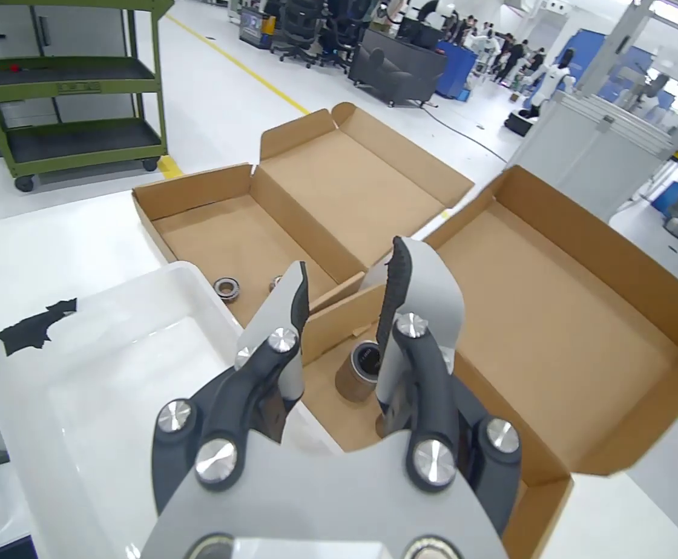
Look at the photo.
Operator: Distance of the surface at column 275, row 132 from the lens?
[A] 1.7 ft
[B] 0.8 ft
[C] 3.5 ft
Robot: A
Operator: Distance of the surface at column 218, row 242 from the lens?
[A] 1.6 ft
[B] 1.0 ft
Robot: A
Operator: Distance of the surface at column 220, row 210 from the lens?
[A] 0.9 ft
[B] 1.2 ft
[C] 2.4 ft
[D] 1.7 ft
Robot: D
